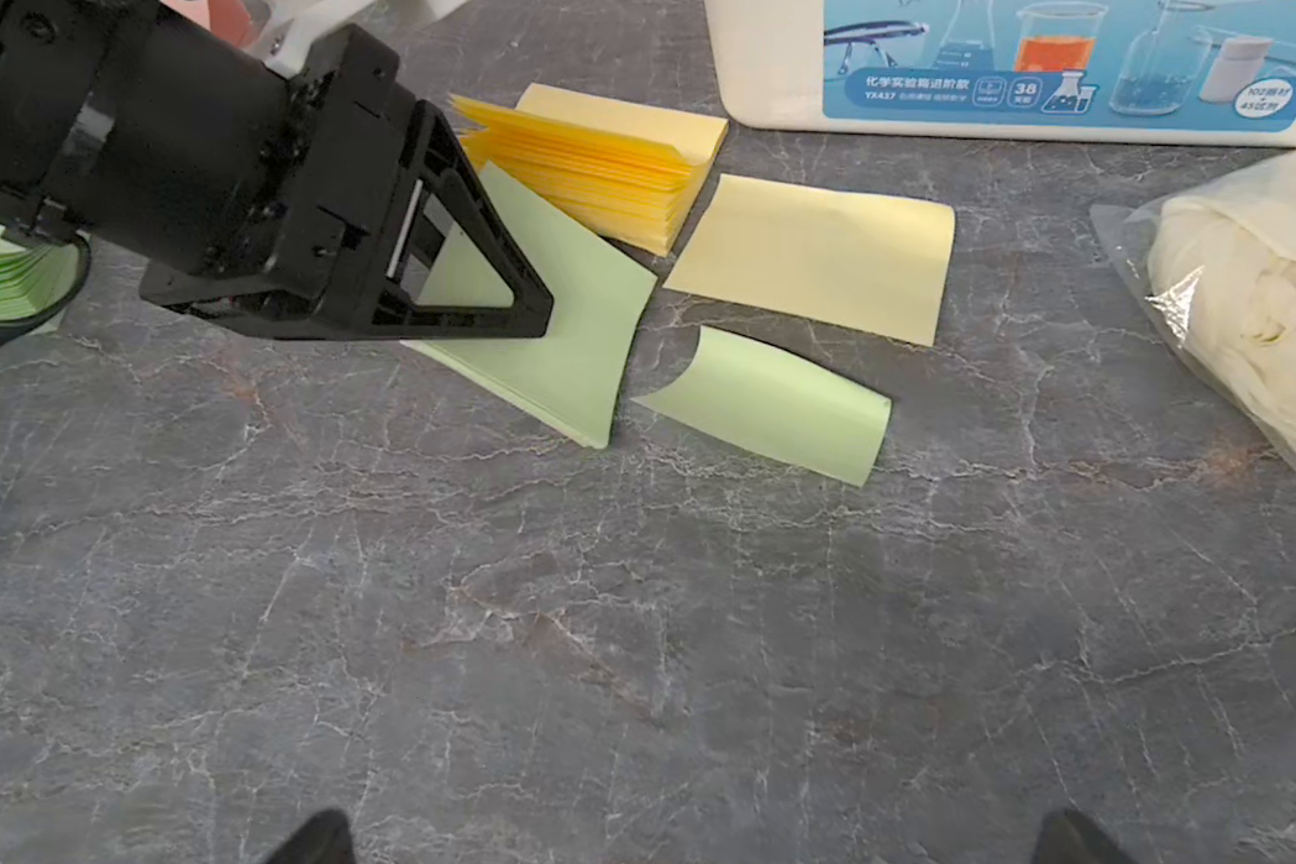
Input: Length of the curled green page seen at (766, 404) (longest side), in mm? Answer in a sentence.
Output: Taking its longest dimension, the curled green page seen at (766, 404) measures about 76mm.
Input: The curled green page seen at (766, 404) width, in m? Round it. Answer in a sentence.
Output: To grasp the curled green page seen at (766, 404), the gripper must open about 0.04m.
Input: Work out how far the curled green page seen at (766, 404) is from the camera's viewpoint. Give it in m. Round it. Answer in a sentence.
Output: The camera is separated from the curled green page seen at (766, 404) by 0.30m.
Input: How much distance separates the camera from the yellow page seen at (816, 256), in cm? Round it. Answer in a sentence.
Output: Along the camera's viewing axis, the yellow page seen at (816, 256) is 34cm out.
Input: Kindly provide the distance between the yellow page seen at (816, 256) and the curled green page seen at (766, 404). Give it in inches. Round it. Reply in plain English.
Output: Straight-line distance, the yellow page seen at (816, 256) to the curled green page seen at (766, 404): 3in.
